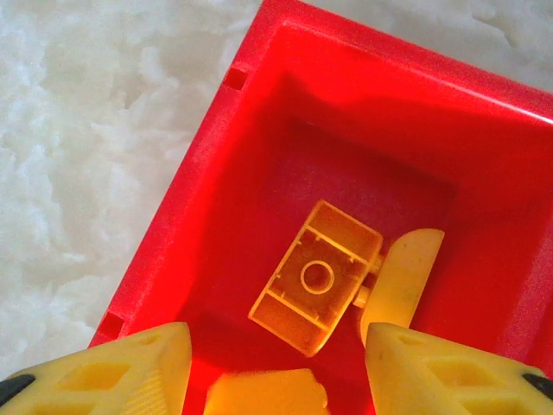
remaining stroke from fingertips to the upturned yellow brick at (315, 277) ... 6.1 cm
the upturned yellow brick at (315, 277) offset from gripper (L/R) ... right by 1.8 cm
